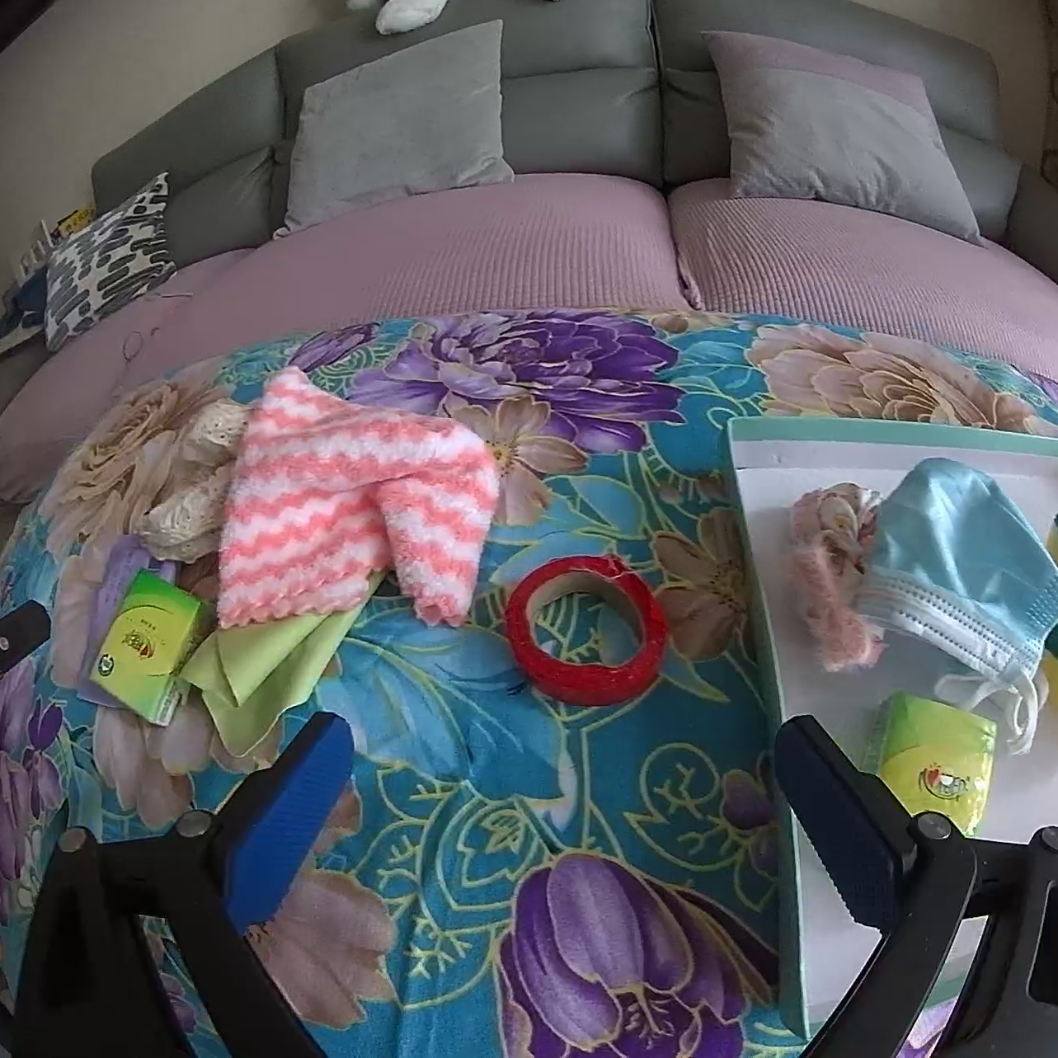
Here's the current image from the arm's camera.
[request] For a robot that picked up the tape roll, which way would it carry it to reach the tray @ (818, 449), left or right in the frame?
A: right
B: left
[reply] A
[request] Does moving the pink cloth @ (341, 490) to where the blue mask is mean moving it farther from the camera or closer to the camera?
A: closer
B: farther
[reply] A
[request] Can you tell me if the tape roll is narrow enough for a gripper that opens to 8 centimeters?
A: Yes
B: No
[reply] A
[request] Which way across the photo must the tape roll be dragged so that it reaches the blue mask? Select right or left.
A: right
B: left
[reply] A
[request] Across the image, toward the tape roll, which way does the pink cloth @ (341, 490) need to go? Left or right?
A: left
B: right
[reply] B
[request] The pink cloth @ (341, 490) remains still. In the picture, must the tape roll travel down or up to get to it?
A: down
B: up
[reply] B
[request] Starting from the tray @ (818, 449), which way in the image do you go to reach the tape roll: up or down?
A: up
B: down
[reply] B
